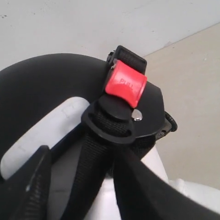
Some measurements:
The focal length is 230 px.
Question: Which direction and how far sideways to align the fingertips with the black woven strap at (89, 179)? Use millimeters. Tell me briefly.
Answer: 3 mm right, roughly.

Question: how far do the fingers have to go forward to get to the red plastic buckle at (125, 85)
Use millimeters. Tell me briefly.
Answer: About 32 mm, forward only.

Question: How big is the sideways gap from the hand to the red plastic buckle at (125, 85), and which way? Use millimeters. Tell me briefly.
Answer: 26 mm right, approximately.

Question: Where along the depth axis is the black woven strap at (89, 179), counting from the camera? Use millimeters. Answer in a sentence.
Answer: The black woven strap at (89, 179) sits about 112 mm away.

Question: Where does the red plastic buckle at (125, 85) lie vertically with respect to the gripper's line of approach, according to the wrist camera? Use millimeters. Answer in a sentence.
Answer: I'd say 32 mm up.

